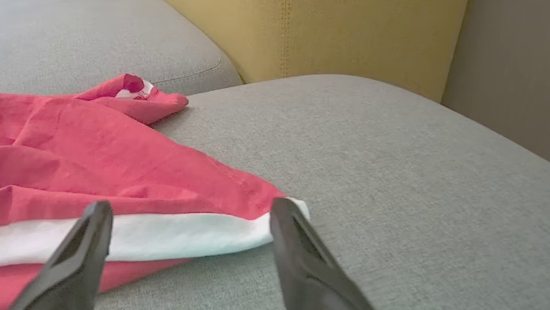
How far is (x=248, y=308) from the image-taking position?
0.172 meters

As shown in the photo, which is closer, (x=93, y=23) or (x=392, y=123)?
(x=392, y=123)

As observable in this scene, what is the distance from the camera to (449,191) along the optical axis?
0.258 m

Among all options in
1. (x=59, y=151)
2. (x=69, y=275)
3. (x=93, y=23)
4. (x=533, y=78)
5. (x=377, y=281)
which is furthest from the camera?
(x=93, y=23)

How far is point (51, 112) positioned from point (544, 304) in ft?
0.916

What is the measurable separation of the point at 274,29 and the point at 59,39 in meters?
0.352

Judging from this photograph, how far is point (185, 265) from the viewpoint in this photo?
0.188 m

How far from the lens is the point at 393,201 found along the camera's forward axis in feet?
0.806

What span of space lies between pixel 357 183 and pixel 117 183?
147mm

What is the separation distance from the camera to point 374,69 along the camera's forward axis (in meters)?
0.610

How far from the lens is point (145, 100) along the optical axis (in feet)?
1.040

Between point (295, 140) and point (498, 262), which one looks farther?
point (295, 140)

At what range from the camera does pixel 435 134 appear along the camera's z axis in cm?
32.9

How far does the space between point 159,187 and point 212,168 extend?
3.3cm

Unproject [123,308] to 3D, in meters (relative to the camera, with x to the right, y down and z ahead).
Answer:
(-0.067, 0.070, 0.164)

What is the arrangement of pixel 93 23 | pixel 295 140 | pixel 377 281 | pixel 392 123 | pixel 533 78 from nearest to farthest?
pixel 377 281 < pixel 295 140 < pixel 392 123 < pixel 533 78 < pixel 93 23

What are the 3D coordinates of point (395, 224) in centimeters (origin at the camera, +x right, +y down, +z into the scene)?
(6.3, 3.8, 22.8)

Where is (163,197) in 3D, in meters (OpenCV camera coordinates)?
(-0.058, 0.022, 0.198)

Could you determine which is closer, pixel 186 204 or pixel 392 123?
pixel 186 204

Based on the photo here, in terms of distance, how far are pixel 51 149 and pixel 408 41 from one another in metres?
0.526

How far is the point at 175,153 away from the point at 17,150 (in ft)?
0.287

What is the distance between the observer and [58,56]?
21.51 inches

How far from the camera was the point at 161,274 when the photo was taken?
18.2 cm
